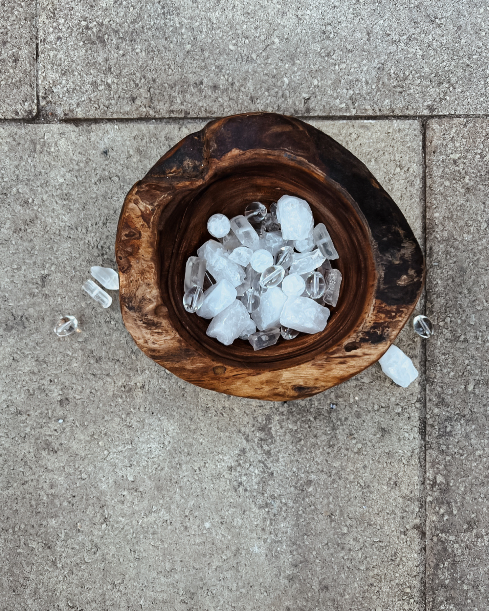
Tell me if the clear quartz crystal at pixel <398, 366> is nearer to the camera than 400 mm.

no

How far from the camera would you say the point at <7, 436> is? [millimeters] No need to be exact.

632

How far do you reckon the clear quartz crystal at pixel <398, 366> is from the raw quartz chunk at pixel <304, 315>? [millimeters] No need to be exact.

160

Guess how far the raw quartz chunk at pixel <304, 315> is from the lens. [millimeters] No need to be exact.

504

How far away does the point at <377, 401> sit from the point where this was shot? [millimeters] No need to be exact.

623

